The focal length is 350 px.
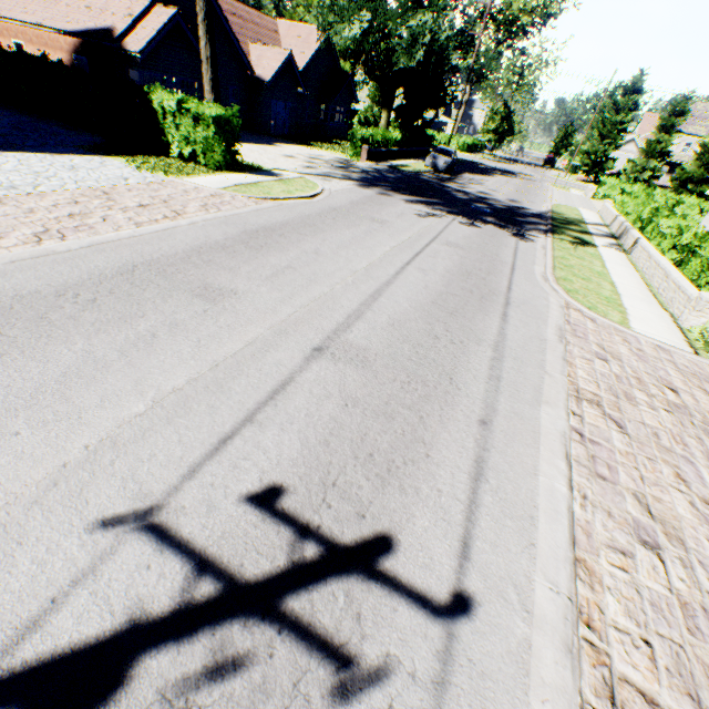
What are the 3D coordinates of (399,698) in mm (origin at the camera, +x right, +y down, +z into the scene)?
(310, 2377, 2449)

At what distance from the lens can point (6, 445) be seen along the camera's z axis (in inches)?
134

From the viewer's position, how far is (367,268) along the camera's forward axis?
28.9 feet

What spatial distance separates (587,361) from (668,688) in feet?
17.3

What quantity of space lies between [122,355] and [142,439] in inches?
61.4

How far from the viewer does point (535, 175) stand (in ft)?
143

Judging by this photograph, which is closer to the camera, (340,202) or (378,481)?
(378,481)

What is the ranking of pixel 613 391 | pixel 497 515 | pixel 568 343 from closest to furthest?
pixel 497 515 < pixel 613 391 < pixel 568 343

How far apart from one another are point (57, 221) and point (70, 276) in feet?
8.67

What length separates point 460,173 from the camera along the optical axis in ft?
99.5

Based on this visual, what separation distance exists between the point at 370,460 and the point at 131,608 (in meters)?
2.42

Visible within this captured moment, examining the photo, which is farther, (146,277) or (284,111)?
(284,111)

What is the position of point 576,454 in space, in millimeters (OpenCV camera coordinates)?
(2959, 1336, 4723)

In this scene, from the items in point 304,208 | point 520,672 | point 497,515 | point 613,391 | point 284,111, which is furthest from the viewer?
point 284,111

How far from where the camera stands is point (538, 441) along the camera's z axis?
190 inches

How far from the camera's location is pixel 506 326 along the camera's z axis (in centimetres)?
758

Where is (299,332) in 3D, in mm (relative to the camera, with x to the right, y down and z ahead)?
(-918, -362, 5938)

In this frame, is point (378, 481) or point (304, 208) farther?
point (304, 208)

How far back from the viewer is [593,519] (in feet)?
12.9

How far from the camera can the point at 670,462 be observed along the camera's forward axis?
16.1ft

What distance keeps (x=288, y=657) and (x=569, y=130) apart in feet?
248

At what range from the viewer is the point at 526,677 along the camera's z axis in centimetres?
267

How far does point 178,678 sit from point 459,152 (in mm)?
60902
